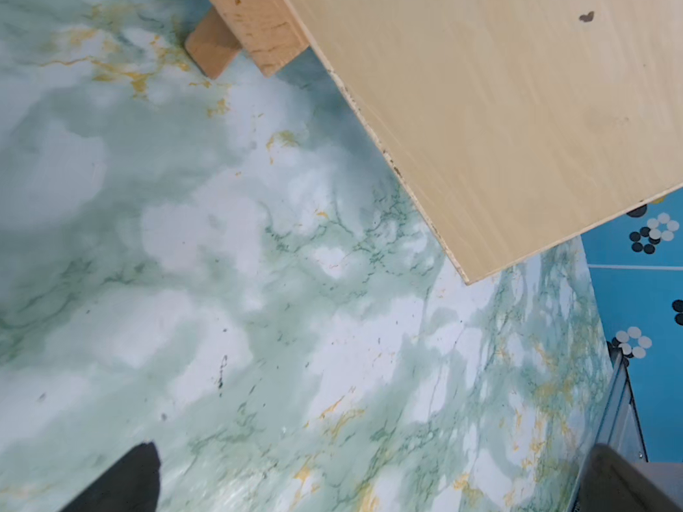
the plywood board near x=577, y=24 forward distance from tips along the approach axis ... 4.8in
shift to point the jaws at the plywood board near x=577, y=24 ... right: 3.3in, then up: 3.0in
